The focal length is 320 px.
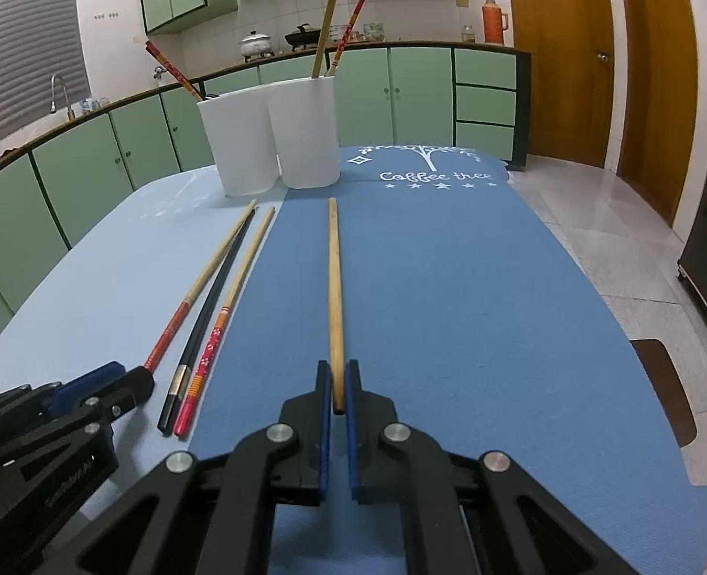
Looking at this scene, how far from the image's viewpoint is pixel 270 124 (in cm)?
30.7

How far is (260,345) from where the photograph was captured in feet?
0.565

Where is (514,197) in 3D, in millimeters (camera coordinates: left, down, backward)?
(-170, -94, -299)

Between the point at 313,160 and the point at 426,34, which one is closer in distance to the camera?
the point at 313,160

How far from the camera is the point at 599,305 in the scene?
173mm

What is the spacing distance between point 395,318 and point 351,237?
0.096m

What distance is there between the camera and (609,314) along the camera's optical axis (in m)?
0.165

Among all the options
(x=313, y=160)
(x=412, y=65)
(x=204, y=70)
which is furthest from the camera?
(x=204, y=70)

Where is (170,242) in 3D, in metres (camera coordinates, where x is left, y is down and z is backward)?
(0.184, -0.046, -0.284)

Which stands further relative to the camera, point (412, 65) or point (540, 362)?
point (412, 65)

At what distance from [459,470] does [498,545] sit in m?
0.027

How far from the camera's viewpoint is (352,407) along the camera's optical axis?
3.70 inches

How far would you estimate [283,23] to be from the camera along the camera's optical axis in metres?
1.816

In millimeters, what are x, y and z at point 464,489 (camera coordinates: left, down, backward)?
(-28, 50, -65)

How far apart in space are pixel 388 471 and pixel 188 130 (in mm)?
2297

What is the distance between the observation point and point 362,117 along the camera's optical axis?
1.789 meters

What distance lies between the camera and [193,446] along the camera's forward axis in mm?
123

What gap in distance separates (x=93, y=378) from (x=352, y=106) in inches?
78.83

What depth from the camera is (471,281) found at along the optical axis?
7.92 inches

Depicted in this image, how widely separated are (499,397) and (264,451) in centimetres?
11.2

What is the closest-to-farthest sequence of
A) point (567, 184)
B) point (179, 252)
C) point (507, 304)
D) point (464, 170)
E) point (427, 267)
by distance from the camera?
point (507, 304) < point (427, 267) < point (179, 252) < point (464, 170) < point (567, 184)

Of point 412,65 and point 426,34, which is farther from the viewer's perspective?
point 426,34

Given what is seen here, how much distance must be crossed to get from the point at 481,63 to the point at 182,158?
75.91 inches
